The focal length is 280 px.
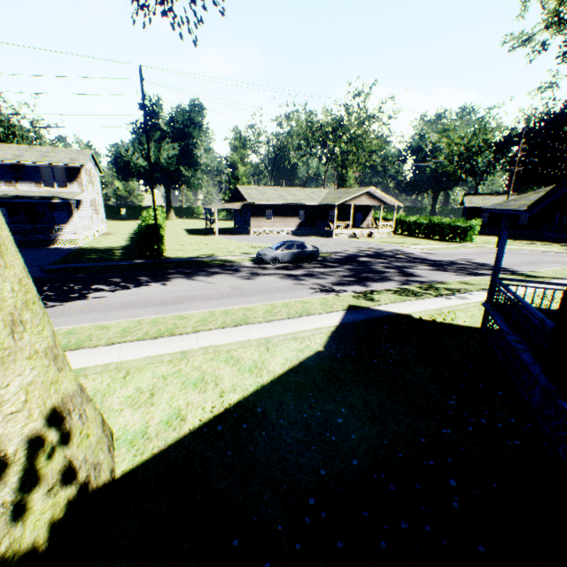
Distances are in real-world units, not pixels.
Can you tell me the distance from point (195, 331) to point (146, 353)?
1834 millimetres

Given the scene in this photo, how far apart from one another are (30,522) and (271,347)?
652 centimetres

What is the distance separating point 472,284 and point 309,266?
10.3 meters

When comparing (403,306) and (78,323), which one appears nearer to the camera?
(78,323)

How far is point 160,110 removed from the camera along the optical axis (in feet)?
197

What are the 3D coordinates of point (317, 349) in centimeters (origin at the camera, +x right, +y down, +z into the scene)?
(110, 212, 912)

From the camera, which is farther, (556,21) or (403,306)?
(556,21)

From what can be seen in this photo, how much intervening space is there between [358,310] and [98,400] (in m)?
9.56

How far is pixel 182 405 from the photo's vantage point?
6.52 meters

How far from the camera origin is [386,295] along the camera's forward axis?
14344 millimetres

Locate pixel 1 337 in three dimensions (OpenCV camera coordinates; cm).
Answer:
(-310, 59, 311)

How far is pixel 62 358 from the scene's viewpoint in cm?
407

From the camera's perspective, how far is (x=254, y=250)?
27625 mm

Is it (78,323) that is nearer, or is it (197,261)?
(78,323)

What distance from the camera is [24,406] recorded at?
10.7 feet

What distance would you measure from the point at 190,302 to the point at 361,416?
938 cm

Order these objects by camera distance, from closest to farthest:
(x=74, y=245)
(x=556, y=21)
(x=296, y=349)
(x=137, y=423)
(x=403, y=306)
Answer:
(x=137, y=423)
(x=296, y=349)
(x=403, y=306)
(x=556, y=21)
(x=74, y=245)

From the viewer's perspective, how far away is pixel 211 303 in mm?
13078

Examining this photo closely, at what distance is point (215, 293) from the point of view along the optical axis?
14438 millimetres

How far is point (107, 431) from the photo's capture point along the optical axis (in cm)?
485

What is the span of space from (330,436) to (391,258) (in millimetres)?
21474

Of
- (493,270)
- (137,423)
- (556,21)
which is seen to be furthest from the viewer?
(556,21)

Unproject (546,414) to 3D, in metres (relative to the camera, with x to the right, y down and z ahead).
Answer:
(5.55, 2.76, 5.99)
